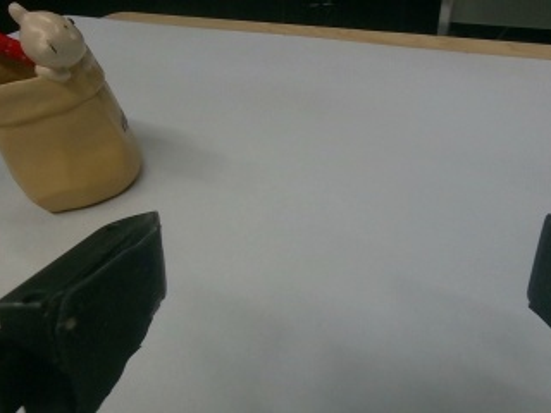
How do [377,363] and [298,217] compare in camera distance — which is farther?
[298,217]

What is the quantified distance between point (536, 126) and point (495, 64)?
0.106 m

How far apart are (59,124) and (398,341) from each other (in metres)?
0.198

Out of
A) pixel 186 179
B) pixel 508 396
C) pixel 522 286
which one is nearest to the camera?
pixel 508 396

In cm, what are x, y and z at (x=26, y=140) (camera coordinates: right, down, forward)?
(-12.9, -3.5, 20.6)

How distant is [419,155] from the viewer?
23.3 centimetres

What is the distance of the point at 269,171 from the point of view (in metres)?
0.242

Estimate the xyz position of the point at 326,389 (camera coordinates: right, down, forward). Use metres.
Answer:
(0.019, 0.068, 0.138)

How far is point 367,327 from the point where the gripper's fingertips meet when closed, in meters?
0.064

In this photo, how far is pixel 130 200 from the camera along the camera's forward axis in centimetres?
23.8

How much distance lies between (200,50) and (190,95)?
114 millimetres

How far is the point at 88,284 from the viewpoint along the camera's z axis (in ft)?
0.213

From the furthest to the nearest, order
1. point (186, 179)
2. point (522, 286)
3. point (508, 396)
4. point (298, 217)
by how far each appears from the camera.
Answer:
point (186, 179), point (298, 217), point (522, 286), point (508, 396)

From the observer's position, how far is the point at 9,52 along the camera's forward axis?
0.739 ft

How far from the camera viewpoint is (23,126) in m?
0.201

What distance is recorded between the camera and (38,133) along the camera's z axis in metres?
0.205

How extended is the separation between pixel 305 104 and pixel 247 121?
5.0 centimetres

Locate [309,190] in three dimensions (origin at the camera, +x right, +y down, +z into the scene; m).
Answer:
(0.021, -0.010, 0.223)

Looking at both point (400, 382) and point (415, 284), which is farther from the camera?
point (415, 284)

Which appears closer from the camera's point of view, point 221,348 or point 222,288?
point 221,348

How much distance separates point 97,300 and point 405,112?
0.258 metres

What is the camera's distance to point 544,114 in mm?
249

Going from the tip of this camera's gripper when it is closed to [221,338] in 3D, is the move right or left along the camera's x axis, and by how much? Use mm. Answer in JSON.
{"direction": "left", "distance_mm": 41}

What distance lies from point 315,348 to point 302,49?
0.332 meters

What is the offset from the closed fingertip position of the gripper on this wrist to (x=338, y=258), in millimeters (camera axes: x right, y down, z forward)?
(12, 19, 70)

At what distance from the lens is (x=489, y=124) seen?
24.8cm

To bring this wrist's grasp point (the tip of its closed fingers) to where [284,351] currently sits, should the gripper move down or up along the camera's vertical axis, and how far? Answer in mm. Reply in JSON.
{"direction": "down", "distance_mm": 52}
